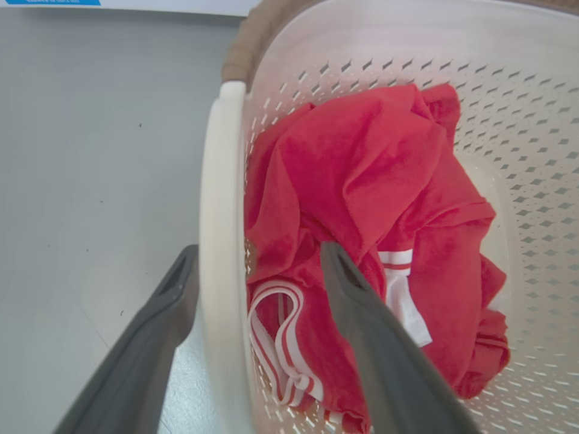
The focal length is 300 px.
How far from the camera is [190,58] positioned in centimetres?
28.5

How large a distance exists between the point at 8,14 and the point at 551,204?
20.47 inches

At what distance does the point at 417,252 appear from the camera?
0.166 m

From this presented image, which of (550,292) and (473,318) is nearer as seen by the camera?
(473,318)

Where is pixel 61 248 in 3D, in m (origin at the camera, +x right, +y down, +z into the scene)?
(-0.193, 0.026, 0.233)

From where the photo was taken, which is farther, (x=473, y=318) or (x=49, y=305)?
(x=49, y=305)

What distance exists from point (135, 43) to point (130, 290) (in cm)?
23.4

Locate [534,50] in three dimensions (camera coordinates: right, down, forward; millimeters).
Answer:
(144, -99, 182)

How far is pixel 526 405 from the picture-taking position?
0.639 ft

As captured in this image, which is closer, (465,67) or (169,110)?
(465,67)

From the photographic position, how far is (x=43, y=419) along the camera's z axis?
0.205 m

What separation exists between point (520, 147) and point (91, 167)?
0.365 meters

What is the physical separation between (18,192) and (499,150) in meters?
0.414

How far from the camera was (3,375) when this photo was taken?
0.670 feet

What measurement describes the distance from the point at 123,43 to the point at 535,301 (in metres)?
0.439

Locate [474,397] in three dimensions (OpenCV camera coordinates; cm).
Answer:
(12.8, 12.5, 20.3)

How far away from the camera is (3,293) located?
0.216 metres

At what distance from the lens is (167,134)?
10.60 inches

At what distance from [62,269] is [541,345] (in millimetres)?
394

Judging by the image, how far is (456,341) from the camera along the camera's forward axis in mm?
157

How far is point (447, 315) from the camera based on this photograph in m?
0.160
